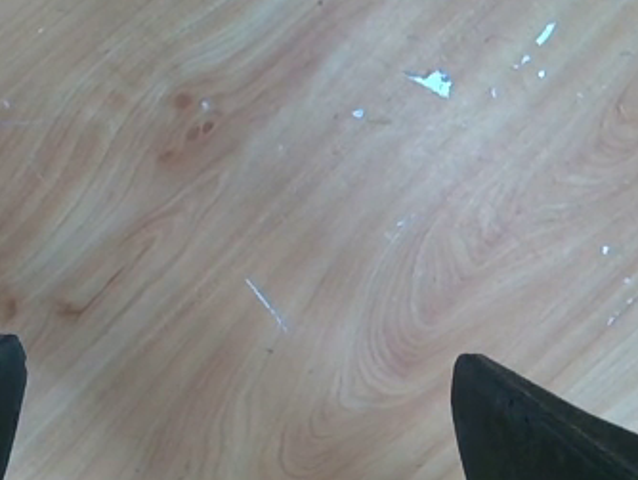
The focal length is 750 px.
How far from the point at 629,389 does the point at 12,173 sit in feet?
0.763

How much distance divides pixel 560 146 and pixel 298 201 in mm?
94

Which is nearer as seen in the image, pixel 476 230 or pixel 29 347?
pixel 29 347

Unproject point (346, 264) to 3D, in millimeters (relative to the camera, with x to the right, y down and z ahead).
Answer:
(9, 9, 259)

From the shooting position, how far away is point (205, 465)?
10.04 inches

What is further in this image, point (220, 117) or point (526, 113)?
point (526, 113)

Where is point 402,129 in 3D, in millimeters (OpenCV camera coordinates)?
(27, -37, 259)

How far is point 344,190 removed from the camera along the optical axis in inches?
10.10

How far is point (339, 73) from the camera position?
25.3cm

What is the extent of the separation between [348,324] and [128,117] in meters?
0.102

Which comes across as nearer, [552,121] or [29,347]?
[29,347]

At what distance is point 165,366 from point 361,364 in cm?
6.9

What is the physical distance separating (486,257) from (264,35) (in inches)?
4.25

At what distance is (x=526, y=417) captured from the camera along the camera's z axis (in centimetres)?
11.4

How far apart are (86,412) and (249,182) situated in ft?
0.312

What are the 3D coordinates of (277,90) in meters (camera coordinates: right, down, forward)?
(-0.014, -0.049, 0.249)

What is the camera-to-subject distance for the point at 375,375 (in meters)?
0.265

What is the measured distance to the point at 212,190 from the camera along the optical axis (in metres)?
0.247

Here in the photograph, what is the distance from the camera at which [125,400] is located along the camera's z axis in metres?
0.247

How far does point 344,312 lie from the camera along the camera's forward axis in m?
0.261

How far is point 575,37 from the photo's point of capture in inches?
10.59
